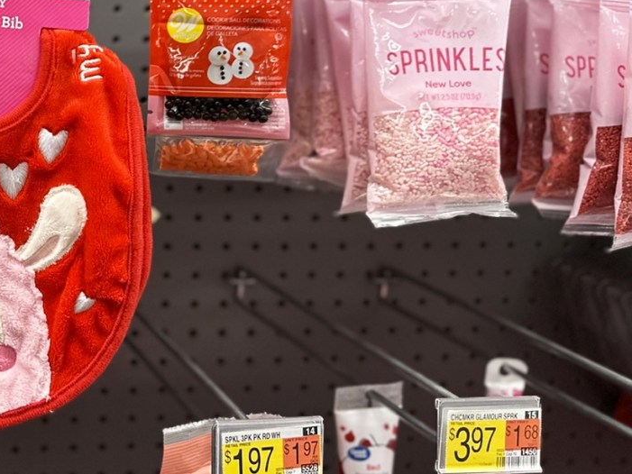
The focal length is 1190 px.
The spot at pixel (538, 319) has a depth from the camera of 85 centimeters.
The estimated depth of the metal peg rod seen at (360, 341) from the camera is 72 centimeters.
The z-distance from the camera to the spot at pixel (365, 177) is 68 centimeters.
From where the picture was taken, the spot at pixel (149, 315) is about 81 centimeters away.
The spot at pixel (38, 120) lies at roughly 59 centimeters from the camera.
